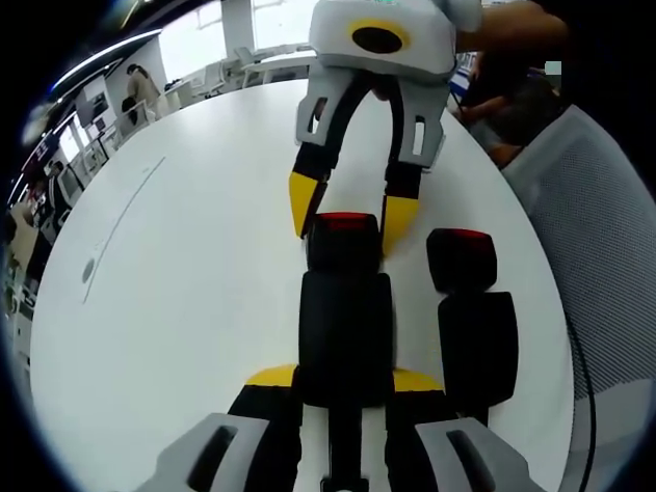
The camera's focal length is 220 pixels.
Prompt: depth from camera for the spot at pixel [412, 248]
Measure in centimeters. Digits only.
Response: 16.6

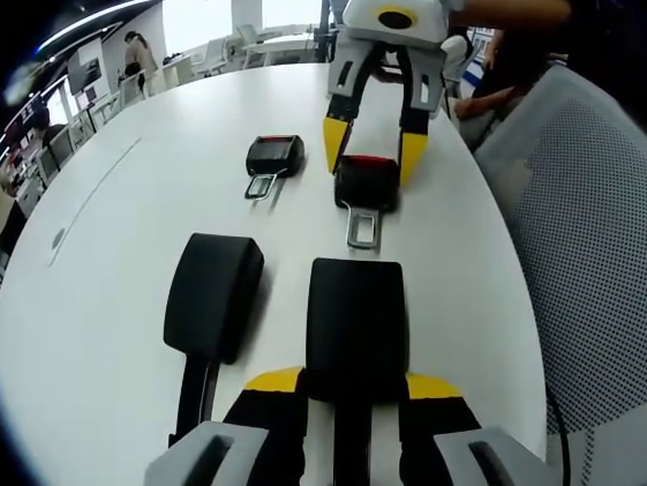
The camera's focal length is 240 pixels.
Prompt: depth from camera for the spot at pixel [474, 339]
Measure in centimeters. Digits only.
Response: 12.4

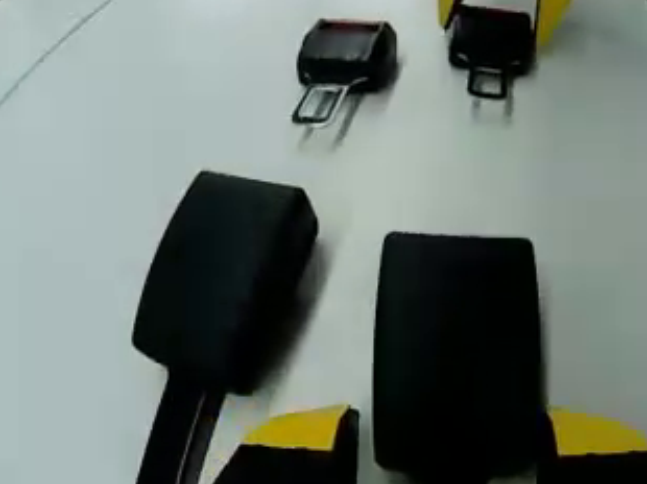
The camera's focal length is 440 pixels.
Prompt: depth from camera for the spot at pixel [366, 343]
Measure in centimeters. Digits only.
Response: 15.2

